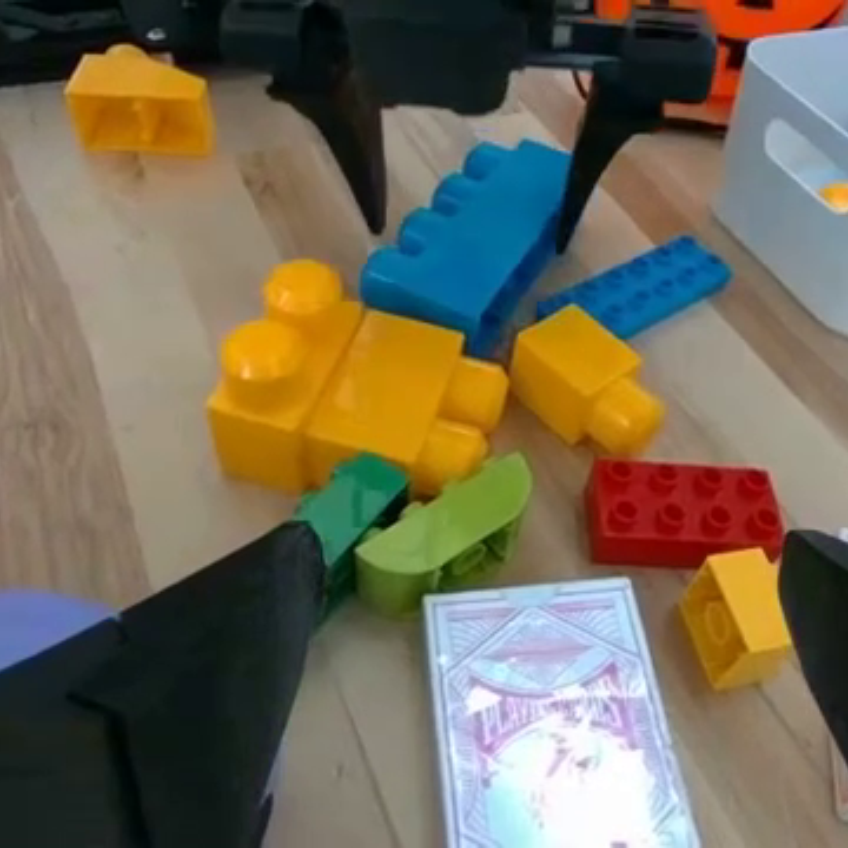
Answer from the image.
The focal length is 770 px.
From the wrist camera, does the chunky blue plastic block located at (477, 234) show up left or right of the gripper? I'm going with left.
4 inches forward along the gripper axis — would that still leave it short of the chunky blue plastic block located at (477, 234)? yes
